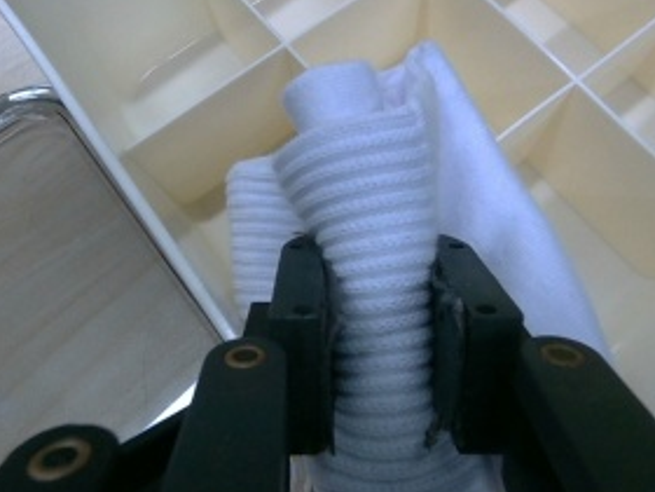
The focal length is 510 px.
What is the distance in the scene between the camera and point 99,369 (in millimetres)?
176

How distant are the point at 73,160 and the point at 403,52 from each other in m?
0.136

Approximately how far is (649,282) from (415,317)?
12.2 centimetres

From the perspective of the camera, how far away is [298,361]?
0.074 meters

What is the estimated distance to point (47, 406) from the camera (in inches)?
6.81

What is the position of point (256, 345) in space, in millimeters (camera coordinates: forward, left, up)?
(71, 10, -14)

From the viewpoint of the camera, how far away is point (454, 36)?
0.175 m

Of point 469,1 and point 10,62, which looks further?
point 10,62

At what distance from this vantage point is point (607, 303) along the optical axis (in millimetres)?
171

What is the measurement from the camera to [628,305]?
0.552 ft

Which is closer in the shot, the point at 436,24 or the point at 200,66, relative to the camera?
the point at 436,24

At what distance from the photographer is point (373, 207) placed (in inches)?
3.59

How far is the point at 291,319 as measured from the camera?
0.239ft

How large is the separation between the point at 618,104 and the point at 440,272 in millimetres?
149

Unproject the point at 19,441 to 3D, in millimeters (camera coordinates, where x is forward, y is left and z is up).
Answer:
(170, 103, -65)

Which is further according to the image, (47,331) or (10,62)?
(10,62)

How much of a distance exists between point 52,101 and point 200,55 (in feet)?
0.207
